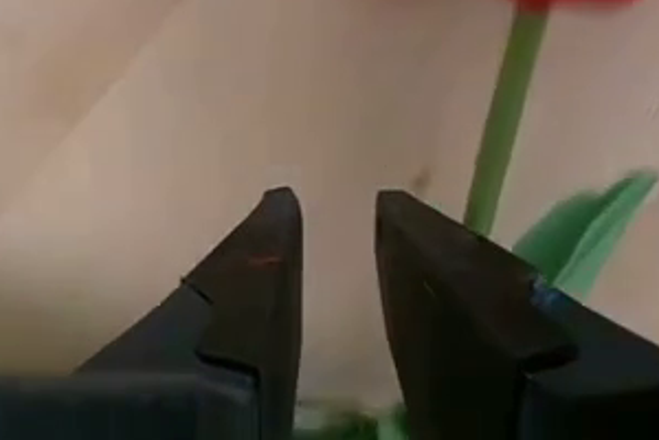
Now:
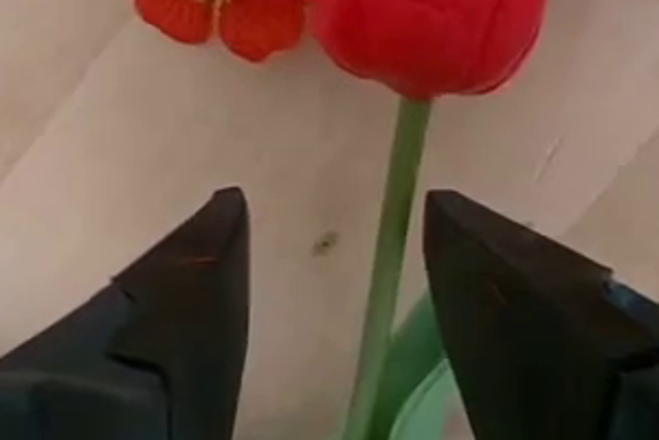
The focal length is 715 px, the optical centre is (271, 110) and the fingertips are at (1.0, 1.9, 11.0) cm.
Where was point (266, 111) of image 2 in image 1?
[371, 37]
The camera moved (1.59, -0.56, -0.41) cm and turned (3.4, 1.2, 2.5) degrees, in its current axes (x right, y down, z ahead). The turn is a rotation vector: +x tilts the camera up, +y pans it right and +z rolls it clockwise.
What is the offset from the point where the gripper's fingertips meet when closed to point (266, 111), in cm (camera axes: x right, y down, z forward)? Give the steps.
In image 1: (371, 37)
Lens distortion: small
Without the rotation = (371, 37) rotated by (-3.4, -1.2, -2.5) degrees = (353, 76)
Parallax in x = 353 − 266 = 87 px
Pixels from centre = 353 − 271 = 82 px
Depth = (focal length × move right − pixels from centre × move ahead) ÷ parallax = (715 × 1.59 − 82 × (-0.41)) ÷ 87 = (1136.85 − (-33.62)) ÷ 87 = 1170.47 ÷ 87 = 13.5 cm
Right of the camera = (x − centre x) × depth ÷ focal length = (266 − 271) × 13.5 ÷ 715 = -0.1 cm
Down from the camera = (y − centre y) × depth ÷ focal length = (111 − 110) × 13.5 ÷ 715 = 0.0 cm
From the fingertips = (right, down, depth) − fingertips = (-0.1, 0.0, 13.5) − (1.0, 1.9, 11.0) = (-1.1, -1.9, 2.5) cm
Between the fingers? no
